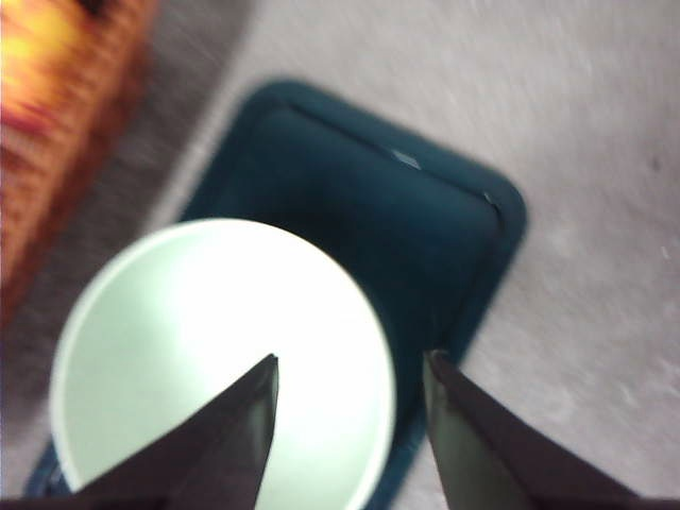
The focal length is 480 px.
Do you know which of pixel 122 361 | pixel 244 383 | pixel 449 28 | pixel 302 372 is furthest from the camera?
pixel 449 28

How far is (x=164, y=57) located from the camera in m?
0.27

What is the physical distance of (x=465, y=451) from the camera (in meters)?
0.09

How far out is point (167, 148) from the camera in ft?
0.86

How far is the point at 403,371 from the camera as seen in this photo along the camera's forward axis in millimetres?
230

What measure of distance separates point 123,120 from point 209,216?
0.241ft

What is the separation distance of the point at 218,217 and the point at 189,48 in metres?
0.10

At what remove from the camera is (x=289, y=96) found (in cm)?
25.1

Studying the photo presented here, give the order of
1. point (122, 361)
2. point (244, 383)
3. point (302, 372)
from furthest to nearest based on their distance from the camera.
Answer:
point (302, 372), point (122, 361), point (244, 383)

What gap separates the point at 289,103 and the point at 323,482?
18.2 cm

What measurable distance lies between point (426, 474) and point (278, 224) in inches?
5.51

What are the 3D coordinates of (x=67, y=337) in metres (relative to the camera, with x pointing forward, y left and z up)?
(0.186, 0.109, -0.032)

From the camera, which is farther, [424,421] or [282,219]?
[282,219]

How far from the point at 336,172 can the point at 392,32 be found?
3.23 inches

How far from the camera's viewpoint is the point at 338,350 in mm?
210

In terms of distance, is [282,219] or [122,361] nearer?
[122,361]

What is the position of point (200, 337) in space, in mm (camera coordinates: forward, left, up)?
(227, 70, -39)

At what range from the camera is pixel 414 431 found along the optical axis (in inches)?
8.79

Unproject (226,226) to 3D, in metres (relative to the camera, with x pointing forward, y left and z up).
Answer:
(0.188, 0.048, 0.011)

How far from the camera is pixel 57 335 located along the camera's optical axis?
0.25m

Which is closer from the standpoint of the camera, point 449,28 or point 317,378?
point 317,378

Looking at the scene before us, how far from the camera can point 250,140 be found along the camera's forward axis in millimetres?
253

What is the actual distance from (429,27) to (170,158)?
6.09 inches
